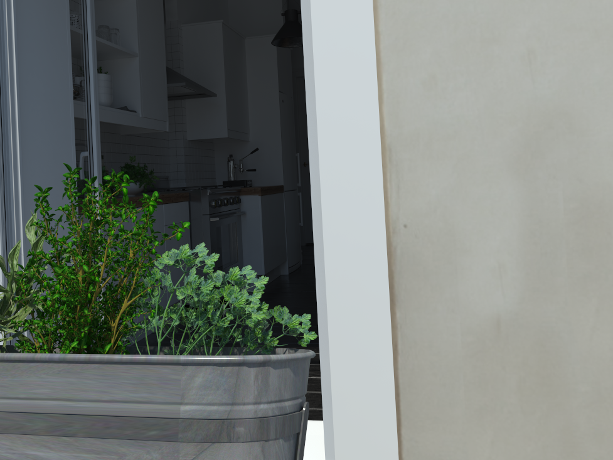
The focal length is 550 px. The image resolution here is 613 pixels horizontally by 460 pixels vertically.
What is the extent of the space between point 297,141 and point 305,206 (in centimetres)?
91

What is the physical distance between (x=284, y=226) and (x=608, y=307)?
4188 mm

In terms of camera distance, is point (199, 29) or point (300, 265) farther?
point (300, 265)

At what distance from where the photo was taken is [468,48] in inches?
53.1

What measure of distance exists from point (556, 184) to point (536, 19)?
41 cm

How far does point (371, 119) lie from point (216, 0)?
4781mm

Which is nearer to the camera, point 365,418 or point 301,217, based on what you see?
point 365,418

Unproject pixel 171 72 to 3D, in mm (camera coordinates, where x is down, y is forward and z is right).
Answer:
(-1195, 4102, -1029)

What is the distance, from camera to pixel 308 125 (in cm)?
166

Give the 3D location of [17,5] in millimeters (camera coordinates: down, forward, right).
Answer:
(-4605, 10965, -5965)

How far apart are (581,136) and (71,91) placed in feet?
34.5

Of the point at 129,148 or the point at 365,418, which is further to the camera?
the point at 129,148

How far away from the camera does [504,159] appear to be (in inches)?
53.6

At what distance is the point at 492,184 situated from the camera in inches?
54.1

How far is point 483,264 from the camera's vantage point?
1.40 meters

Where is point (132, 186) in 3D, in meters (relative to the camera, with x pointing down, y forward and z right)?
(-0.28, 3.53, -1.11)

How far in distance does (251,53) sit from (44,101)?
7.04 m

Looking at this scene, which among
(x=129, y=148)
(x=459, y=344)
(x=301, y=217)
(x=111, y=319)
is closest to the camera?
(x=111, y=319)

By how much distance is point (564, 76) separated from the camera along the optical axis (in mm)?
1311

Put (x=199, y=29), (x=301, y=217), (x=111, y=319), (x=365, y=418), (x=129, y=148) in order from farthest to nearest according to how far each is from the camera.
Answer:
(x=301, y=217) > (x=199, y=29) > (x=129, y=148) > (x=365, y=418) > (x=111, y=319)

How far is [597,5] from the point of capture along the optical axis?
1.28 meters

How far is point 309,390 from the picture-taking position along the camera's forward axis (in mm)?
2546

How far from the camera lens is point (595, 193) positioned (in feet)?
4.35
